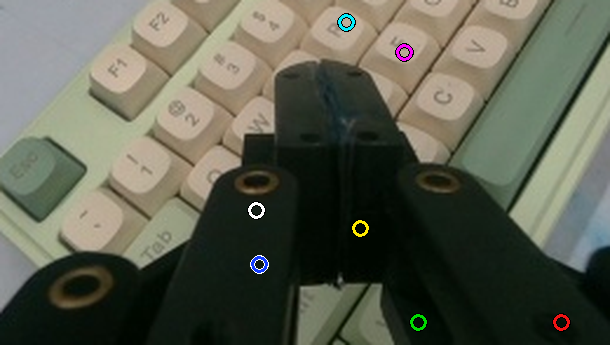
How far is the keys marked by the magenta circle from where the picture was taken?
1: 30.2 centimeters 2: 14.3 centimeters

2

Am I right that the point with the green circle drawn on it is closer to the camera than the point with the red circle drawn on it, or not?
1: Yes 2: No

2

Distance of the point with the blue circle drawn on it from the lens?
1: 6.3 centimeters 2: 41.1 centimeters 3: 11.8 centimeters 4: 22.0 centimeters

1

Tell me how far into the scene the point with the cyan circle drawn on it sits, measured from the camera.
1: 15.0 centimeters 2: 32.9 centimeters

1

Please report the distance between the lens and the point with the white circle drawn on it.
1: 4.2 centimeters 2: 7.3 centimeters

2

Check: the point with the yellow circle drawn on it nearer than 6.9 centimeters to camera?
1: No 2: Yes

1

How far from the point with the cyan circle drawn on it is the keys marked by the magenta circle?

2.0 centimeters

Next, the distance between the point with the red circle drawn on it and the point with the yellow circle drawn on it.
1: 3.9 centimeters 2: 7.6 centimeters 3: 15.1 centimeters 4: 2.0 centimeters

1

